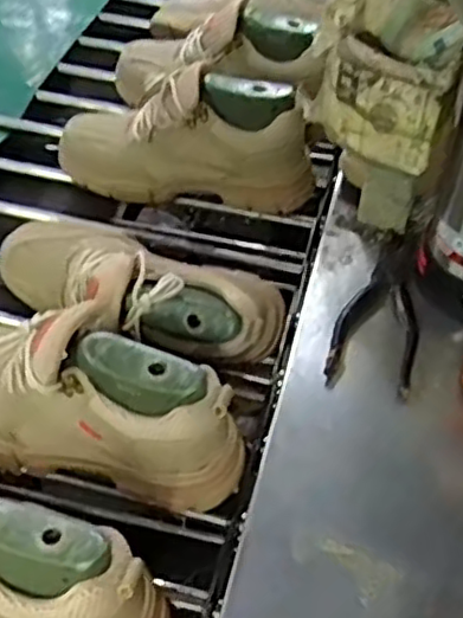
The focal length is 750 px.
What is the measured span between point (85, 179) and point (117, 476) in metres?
0.383

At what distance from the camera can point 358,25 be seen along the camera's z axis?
624mm

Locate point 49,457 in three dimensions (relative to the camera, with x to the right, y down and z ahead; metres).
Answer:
(-0.147, 0.121, 0.609)

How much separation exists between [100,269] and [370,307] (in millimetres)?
249

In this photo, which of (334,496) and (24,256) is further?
(24,256)

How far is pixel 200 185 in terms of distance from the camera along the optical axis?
83.2cm

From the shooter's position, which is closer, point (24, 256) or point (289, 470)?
point (289, 470)

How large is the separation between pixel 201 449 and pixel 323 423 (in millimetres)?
121

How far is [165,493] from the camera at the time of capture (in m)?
0.592

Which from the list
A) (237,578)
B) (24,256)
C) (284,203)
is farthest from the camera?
(284,203)

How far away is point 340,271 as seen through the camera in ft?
2.429

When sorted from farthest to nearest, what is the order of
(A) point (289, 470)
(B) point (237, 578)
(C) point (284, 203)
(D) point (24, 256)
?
(C) point (284, 203), (D) point (24, 256), (A) point (289, 470), (B) point (237, 578)

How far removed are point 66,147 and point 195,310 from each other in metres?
0.328

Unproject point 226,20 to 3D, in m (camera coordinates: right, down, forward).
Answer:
(-0.005, -0.330, 0.871)

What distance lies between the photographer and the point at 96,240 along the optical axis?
72.3 cm

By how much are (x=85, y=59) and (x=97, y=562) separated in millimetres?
825

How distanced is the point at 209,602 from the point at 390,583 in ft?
0.447

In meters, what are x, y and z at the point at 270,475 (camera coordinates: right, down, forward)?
(0.031, 0.132, 0.590)

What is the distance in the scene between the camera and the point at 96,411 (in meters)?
0.562

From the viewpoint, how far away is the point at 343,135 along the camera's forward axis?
0.653 m

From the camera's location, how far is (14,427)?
60.7 centimetres

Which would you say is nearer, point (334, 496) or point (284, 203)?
point (334, 496)

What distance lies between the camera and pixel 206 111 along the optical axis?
770mm
